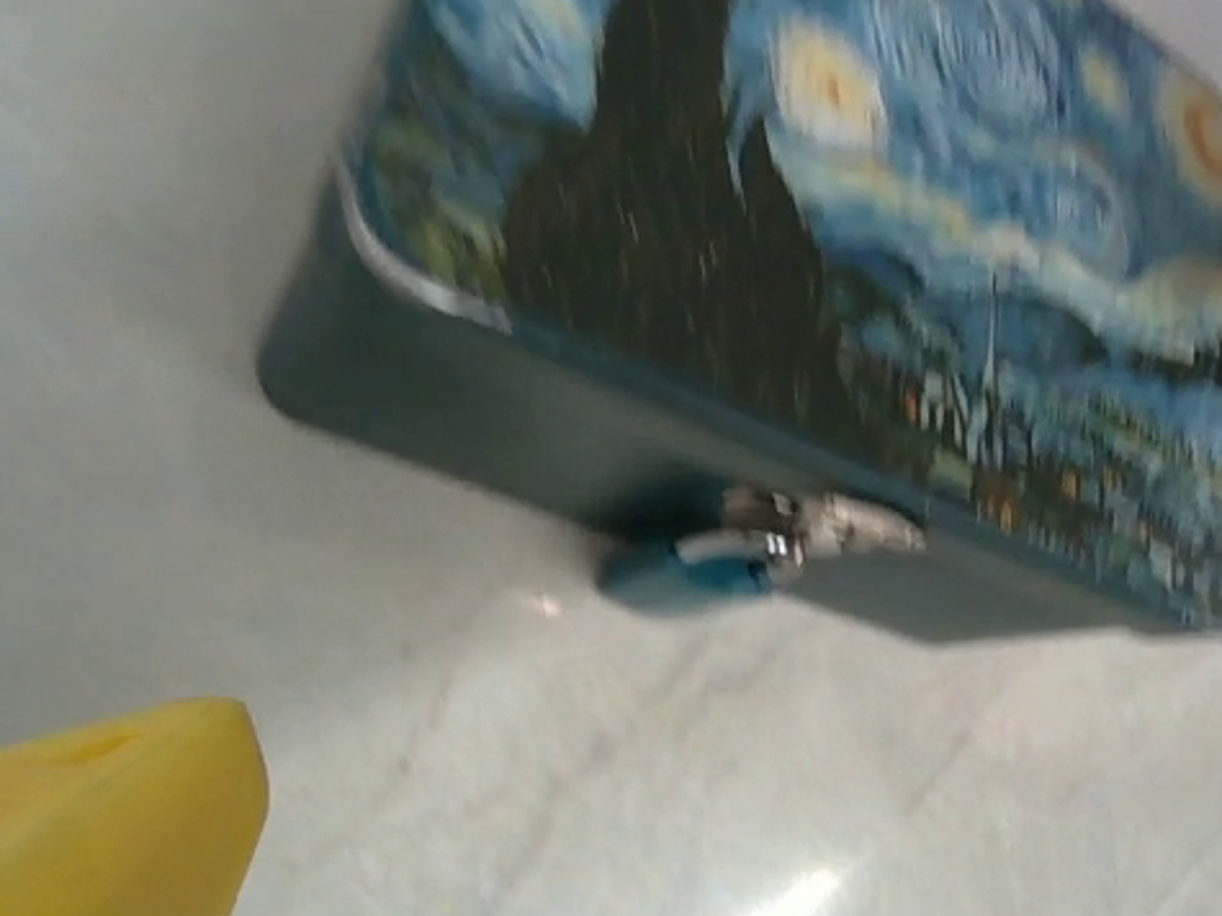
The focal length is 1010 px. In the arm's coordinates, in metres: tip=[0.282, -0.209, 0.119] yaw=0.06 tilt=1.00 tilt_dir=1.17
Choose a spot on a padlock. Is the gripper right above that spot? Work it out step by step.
Padlock: at (693, 564)
Spot straight below the gripper: (424, 773)
Gap right in the image ~ 0.035 m
Gap up in the image ~ 0.034 m
Image right, in the arm's axes = (cos(yaw), sin(yaw)) = (cos(0.06), sin(0.06)) = (0.998, 0.060)
Image up, in the arm's axes = (-sin(yaw), cos(yaw)) = (-0.060, 0.998)
Move = gap right * image right + gap up * image up = 0.035 * (0.998, 0.060) + 0.034 * (-0.060, 0.998) = (0.033, 0.036) m
New position = tip + move = (0.282, -0.209) + (0.033, 0.036) = (0.315, -0.173) m
Distance to move = sqrt(0.033**2 + 0.036**2) = 0.049 m
Lined up (within 0.02 m)? 0.049 >= 0.02, so no
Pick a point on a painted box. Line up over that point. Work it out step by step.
Painted box: at (824, 160)
Spot straight below the gripper: (424, 773)
Gap right in the image ~ 0.026 m
Gap up in the image ~ 0.086 m
Image right, in the arm's axes = (cos(yaw), sin(yaw)) = (cos(0.06), sin(0.06)) = (0.998, 0.060)
Image up, in the arm's axes = (-sin(yaw), cos(yaw)) = (-0.060, 0.998)
Move = gap right * image right + gap up * image up = 0.026 * (0.998, 0.060) + 0.086 * (-0.060, 0.998) = (0.021, 0.087) m
New position = tip + move = (0.282, -0.209) + (0.021, 0.087) = (0.303, -0.122) m
Distance to move = sqrt(0.021**2 + 0.087**2) = 0.089 m
Already lined up (within 0.02 m)? 0.089 >= 0.02, so no
